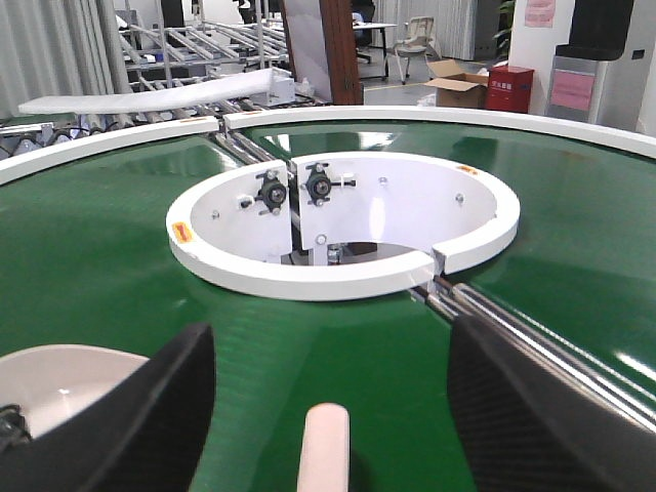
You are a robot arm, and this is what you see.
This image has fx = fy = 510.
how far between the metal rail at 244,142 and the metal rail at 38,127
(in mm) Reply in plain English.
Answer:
That's roughly 768 mm.
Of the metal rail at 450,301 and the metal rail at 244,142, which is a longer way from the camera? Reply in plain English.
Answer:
Farther: the metal rail at 244,142
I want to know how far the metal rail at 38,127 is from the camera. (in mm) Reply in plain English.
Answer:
I'd estimate 1692 mm.
